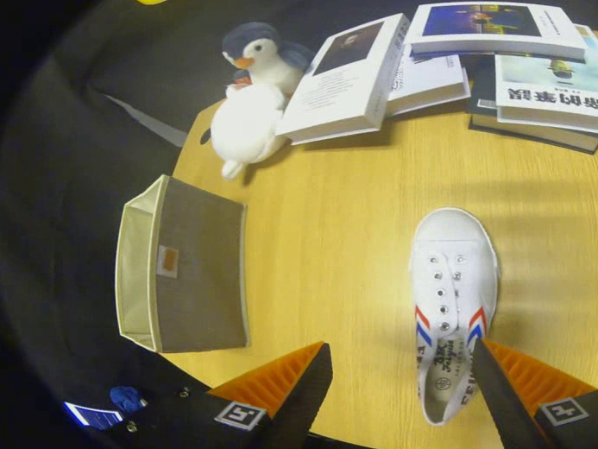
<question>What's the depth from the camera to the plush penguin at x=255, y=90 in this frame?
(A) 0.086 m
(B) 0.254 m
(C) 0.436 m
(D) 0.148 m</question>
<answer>C</answer>
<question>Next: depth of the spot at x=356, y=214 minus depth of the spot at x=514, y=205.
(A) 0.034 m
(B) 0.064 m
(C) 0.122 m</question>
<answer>C</answer>
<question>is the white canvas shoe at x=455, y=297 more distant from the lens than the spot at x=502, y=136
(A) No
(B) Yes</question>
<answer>A</answer>
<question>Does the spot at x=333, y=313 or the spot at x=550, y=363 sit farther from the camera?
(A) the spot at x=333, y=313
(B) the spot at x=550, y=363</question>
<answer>A</answer>
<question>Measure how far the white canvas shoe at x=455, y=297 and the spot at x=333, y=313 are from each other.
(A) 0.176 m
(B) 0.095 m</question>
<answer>A</answer>
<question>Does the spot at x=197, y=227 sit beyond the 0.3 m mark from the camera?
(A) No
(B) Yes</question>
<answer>B</answer>
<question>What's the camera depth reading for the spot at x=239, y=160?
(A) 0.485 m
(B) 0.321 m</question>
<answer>A</answer>
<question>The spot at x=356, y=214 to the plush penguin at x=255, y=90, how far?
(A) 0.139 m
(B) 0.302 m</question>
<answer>B</answer>
